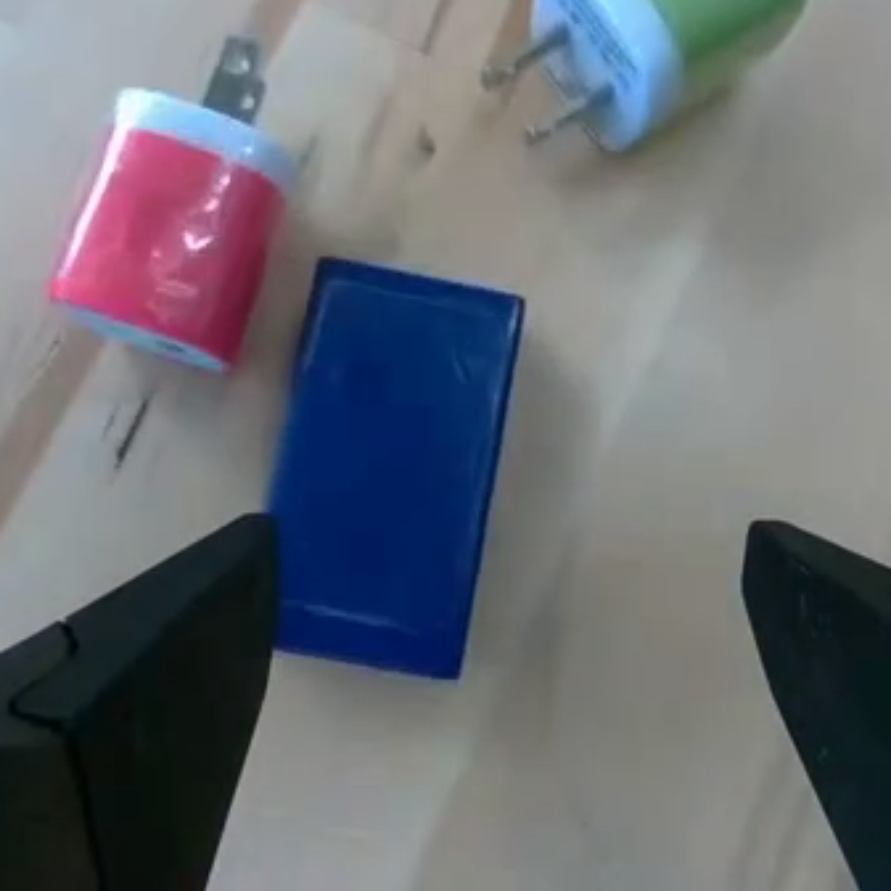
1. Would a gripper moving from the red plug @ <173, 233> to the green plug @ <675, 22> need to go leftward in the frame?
No.
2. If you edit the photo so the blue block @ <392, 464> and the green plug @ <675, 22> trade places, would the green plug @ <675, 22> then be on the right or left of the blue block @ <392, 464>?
Left.
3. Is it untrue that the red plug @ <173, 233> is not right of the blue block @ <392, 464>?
No.
